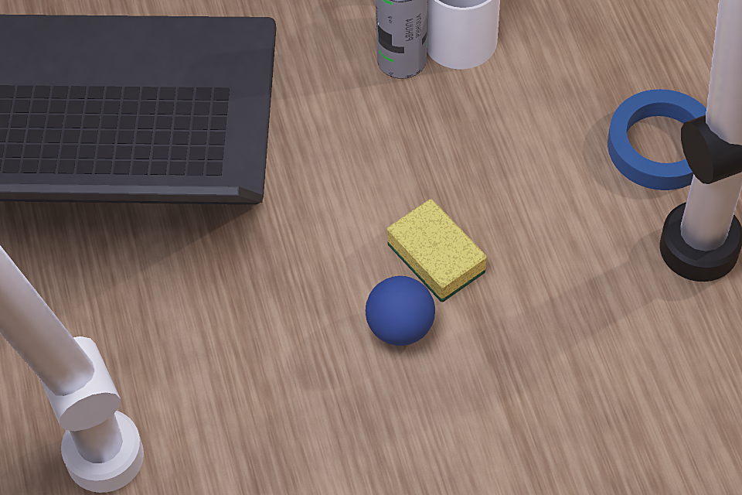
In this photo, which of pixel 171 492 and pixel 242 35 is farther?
pixel 242 35

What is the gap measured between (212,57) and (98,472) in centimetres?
49.7

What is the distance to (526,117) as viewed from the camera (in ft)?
5.755

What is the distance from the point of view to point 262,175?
1709mm

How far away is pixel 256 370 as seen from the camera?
1605 millimetres

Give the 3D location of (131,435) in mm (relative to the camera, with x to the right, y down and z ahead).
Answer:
(-219, 172, 1533)

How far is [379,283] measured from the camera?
1591 mm

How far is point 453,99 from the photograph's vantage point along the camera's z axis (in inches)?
69.64

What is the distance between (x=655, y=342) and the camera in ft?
5.288

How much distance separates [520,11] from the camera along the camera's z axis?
6.002 feet

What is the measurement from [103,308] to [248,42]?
13.63 inches

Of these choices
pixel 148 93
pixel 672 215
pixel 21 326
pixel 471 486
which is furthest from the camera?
pixel 148 93

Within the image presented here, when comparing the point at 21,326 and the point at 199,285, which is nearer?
the point at 21,326

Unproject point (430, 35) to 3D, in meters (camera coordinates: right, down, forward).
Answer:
(0.063, -0.223, 1.768)

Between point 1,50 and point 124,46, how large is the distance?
0.133 meters

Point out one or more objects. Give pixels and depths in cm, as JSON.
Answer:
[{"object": "laptop", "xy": [134, 108], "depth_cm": 175.5}, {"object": "sponge", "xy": [436, 250], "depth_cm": 163.4}]

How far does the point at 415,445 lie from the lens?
5.118 ft

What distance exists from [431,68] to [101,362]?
54.9 cm
